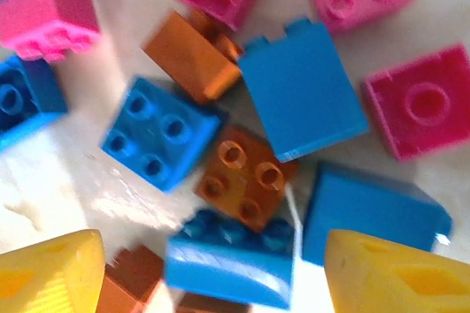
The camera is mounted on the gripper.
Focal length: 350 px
For the blue brick at (3, 107) to come late in a sideways sweep across the picture, which side should the sweep start on, left or right?
A) left
B) right
B
If the camera were level and pointing due south, would the blue brick at (3, 107) be toward the west or east?
A) east
B) west
A
